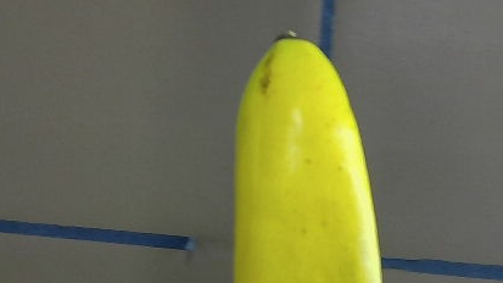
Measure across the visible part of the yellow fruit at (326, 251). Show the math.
Physical size: about 3.5 cm
Opposite edges: (235, 251), (378, 251)
Size in pixels = 378 - 235 = 143 px
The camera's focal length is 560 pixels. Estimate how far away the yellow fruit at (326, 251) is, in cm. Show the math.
Depth = focal length * physical size / size in pixels = 560 * 3.5 / 143 = 13.7 cm
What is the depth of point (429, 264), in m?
0.392
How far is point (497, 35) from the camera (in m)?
0.405
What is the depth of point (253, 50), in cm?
43.1
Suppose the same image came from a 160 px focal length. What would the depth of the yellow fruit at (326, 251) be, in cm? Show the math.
Depth = focal length * physical size / size in pixels = 160 * 3.5 / 143 = 3.9 cm
